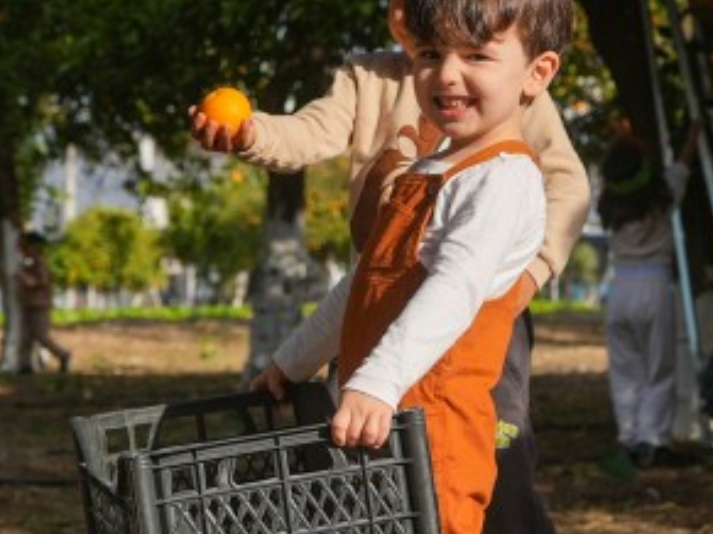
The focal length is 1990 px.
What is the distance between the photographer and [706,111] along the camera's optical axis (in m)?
10.8

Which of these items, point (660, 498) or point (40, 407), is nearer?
point (660, 498)

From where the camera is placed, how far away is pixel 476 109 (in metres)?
3.67

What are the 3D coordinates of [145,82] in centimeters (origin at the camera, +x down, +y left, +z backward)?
(-151, 173, -1631)

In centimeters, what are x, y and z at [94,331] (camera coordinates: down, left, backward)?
(92, 371, -2810)

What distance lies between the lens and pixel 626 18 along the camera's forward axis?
12499 millimetres

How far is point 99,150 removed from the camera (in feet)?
75.1

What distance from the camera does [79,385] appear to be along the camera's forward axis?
1876 centimetres

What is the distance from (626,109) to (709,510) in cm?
420

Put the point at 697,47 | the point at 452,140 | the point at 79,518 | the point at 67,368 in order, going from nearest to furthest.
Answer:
the point at 452,140
the point at 79,518
the point at 697,47
the point at 67,368

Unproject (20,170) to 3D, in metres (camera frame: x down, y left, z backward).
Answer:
(-1.33, 4.60, -27.27)

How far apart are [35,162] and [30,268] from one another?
10.3ft

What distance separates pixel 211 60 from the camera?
1475 cm

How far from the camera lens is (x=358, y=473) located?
3.19 metres

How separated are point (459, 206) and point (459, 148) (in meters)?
0.20

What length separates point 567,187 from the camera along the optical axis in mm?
4380

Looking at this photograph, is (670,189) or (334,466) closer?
(334,466)

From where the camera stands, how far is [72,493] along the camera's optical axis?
395 inches

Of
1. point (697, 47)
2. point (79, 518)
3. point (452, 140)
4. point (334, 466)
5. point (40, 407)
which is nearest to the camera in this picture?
point (334, 466)

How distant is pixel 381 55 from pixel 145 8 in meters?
9.48

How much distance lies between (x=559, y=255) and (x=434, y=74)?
0.73 metres

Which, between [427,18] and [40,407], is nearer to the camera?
[427,18]

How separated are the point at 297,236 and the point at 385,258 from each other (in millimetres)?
13410
